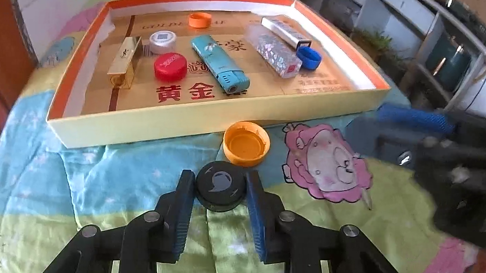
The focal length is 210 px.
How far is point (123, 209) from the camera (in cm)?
10.8
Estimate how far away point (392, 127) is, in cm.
7.5
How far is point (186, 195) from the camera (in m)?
0.095
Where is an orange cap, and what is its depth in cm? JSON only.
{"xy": [247, 142], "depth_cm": 14.2}
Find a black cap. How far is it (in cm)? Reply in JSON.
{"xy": [220, 185], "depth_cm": 11.3}
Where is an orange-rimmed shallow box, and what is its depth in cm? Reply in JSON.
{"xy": [203, 108], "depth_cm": 12.5}
